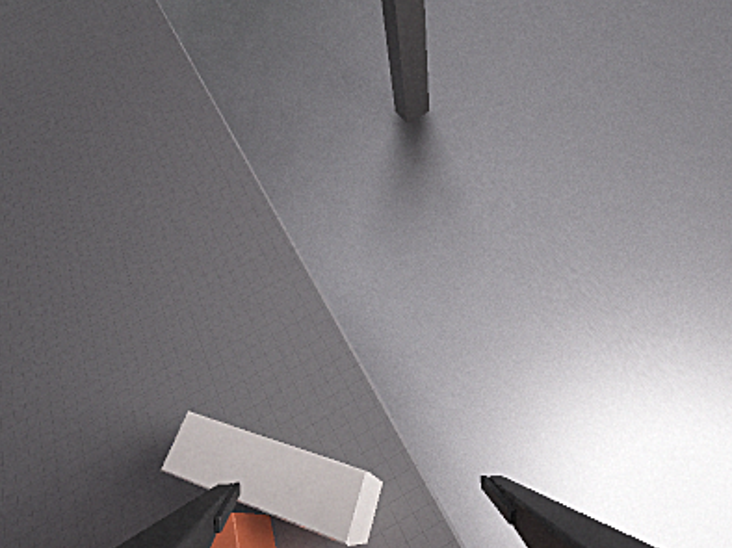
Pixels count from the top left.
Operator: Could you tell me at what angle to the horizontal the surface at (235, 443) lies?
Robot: 0°
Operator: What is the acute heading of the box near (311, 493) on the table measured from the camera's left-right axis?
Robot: 17°
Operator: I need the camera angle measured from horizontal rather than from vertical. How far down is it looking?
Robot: 58°
